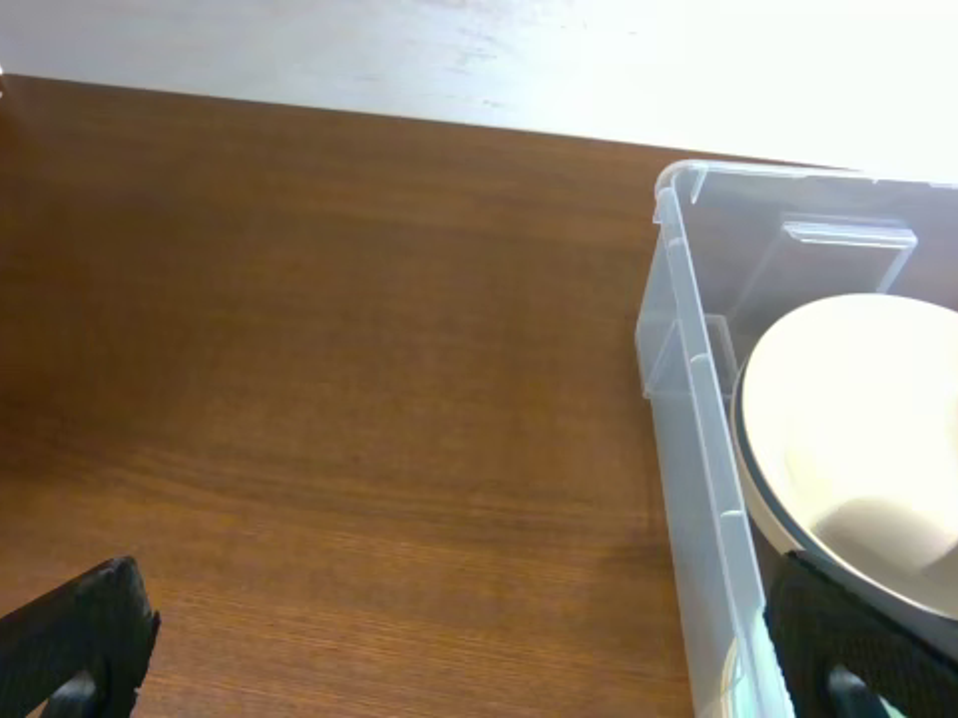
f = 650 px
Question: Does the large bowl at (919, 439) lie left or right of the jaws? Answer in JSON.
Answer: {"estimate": "right"}

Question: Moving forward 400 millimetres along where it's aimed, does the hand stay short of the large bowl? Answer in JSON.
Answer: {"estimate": false}

